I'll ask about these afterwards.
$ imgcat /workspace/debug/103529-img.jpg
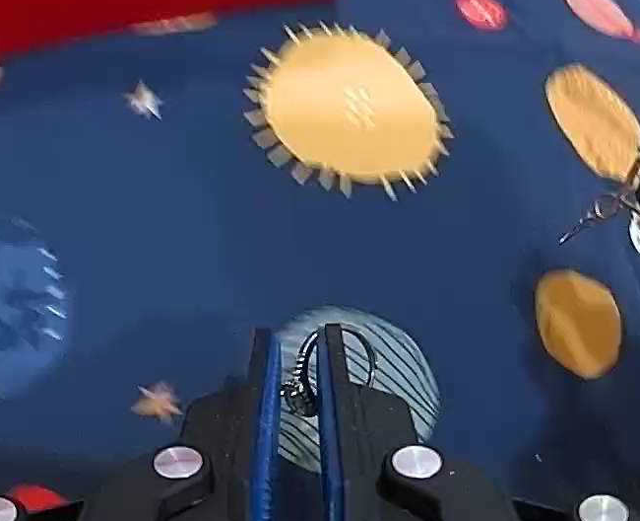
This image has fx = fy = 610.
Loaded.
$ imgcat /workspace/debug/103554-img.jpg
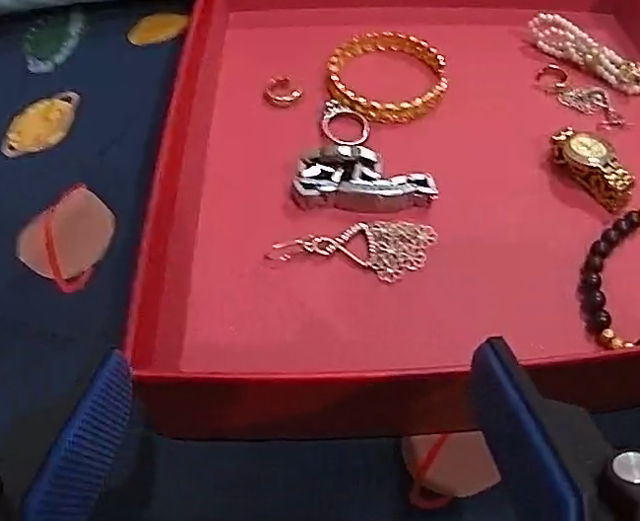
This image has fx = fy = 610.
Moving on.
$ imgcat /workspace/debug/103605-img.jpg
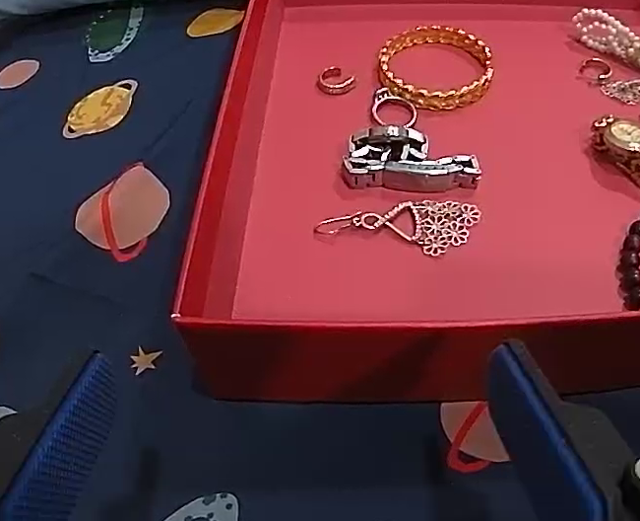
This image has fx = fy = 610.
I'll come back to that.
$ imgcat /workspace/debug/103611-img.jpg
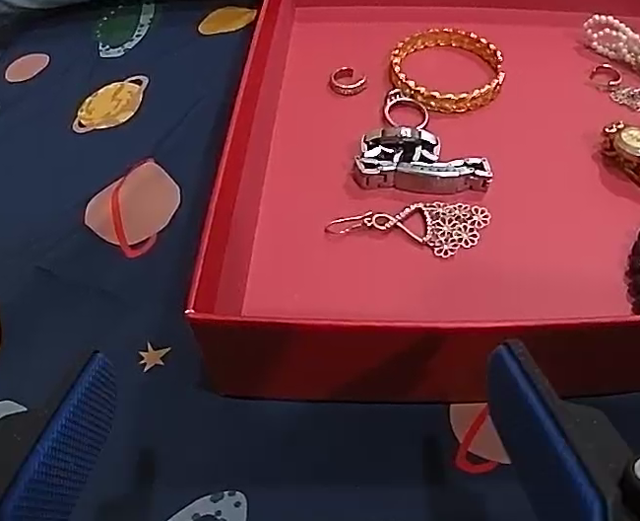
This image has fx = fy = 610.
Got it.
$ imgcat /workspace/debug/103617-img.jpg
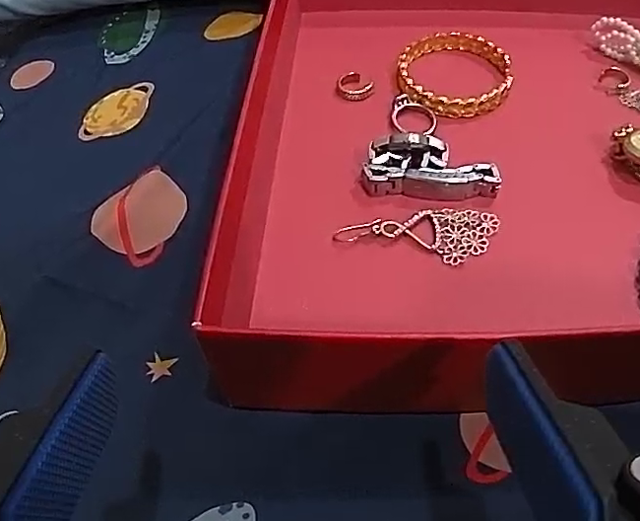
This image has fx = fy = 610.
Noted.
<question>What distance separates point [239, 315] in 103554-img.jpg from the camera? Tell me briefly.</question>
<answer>About 0.206 meters from the camera.</answer>
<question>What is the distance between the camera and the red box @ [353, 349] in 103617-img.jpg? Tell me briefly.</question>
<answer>About 0.148 meters from the camera.</answer>
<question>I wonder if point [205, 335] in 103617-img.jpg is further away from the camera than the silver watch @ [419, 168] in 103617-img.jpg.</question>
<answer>No</answer>
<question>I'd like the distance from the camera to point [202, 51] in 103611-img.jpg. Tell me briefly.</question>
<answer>About 0.309 meters from the camera.</answer>
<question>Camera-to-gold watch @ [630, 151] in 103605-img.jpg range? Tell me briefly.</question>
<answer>That's 0.223 meters.</answer>
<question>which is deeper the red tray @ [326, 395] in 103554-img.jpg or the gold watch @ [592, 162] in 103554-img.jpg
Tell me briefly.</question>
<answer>the gold watch</answer>
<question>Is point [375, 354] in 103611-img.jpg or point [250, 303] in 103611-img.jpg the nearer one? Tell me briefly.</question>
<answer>Point [375, 354] in 103611-img.jpg.</answer>
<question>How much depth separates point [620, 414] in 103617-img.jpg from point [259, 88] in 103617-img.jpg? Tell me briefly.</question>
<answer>About 0.048 meters.</answer>
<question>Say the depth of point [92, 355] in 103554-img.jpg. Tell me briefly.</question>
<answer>About 0.196 meters from the camera.</answer>
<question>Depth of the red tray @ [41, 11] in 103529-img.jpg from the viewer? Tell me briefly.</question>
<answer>0.169 meters or so.</answer>
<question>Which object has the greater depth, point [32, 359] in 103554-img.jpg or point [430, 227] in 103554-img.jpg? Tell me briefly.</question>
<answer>The more distant is point [430, 227] in 103554-img.jpg.</answer>
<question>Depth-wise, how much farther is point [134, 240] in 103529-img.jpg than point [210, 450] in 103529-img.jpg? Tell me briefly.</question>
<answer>Roughly 0.076 meters.</answer>
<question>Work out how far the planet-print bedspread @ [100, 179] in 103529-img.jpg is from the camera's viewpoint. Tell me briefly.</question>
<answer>Maybe 0.169 meters.</answer>
